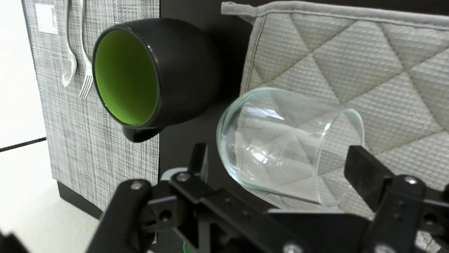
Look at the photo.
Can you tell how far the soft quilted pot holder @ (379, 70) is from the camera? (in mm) Roughly 208 millimeters.
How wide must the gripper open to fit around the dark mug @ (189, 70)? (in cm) Around 12.0 centimeters, I'd say.
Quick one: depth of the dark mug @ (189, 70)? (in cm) Estimated at 22.3 centimeters.
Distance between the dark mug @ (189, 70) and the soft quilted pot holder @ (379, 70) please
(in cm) Best guess: 15.6 centimeters.
